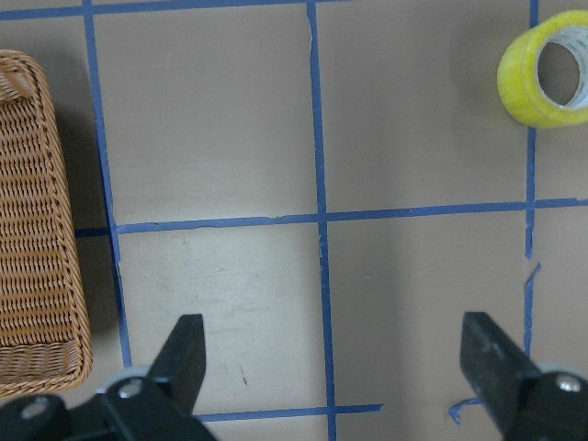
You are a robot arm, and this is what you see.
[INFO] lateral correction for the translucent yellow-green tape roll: Right by 206 mm.
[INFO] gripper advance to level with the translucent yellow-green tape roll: 306 mm.
